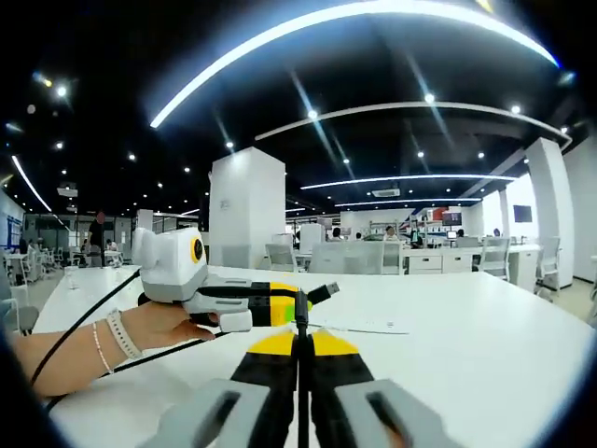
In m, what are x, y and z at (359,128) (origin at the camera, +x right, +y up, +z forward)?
(1.065, 1.999, 3.068)

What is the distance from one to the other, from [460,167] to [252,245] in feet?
17.480

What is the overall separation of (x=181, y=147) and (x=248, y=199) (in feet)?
6.726

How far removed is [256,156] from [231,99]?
1.106 meters

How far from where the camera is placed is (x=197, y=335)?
0.573 feet

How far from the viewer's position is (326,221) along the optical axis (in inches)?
208.77

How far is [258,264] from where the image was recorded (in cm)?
310.0

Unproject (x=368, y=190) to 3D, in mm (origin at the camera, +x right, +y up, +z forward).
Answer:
(1854, 1289, 5047)

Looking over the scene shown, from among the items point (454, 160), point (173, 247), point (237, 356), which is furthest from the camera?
point (454, 160)

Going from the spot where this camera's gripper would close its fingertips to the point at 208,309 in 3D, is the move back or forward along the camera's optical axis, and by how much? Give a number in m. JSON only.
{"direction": "forward", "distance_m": 0.028}

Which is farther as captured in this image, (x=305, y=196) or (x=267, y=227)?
(x=305, y=196)

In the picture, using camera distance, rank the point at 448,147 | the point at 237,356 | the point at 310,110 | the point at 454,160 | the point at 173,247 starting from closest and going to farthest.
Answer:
1. the point at 173,247
2. the point at 237,356
3. the point at 310,110
4. the point at 448,147
5. the point at 454,160

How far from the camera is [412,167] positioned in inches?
165.23

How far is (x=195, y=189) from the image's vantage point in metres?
5.430

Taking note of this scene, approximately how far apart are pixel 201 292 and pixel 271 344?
14.8 centimetres

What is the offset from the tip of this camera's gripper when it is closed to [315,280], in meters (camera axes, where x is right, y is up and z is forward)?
(0.055, -0.137, 0.750)

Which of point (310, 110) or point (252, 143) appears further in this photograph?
point (252, 143)

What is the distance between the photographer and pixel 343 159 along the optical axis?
4.214m

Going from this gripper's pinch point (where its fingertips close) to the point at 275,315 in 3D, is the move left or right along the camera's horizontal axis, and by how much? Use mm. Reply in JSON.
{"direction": "left", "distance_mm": 36}

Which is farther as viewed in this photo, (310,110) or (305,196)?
(305,196)

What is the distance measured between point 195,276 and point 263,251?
309.3 cm

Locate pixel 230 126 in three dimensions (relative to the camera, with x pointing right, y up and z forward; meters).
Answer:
(-1.222, 1.944, 2.869)

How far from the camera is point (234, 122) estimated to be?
2.784 m

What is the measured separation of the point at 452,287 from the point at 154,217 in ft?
25.980

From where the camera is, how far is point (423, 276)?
762mm

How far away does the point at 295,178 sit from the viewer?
17.550 ft

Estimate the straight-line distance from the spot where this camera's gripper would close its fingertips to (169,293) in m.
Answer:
0.133
